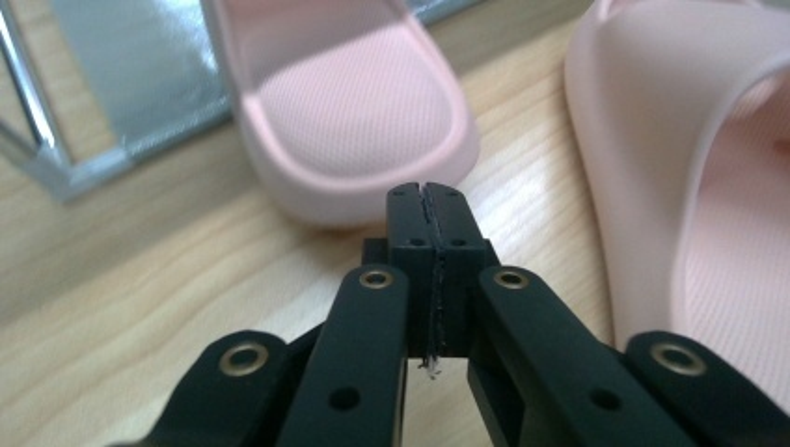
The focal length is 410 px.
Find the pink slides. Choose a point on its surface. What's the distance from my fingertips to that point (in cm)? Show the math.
Where the fingertips would meet: at (412, 206), depth ≈ 10.8 cm
Pink slides: at (356, 121), depth ≈ 14.6 cm
Forward = object depth - fingertip depth = 14.6 - 10.8 = 3.8 cm
Right of the fingertips ≈ -1.9 cm
Down from the fingertips ≈ -3.2 cm
Straight-line distance = √(forward² + right² + down²) = √(3.8² + (-1.9)² + (-3.2)²) = 5.3 cm
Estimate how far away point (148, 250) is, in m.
0.17
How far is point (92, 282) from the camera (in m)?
0.16
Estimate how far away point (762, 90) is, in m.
0.18
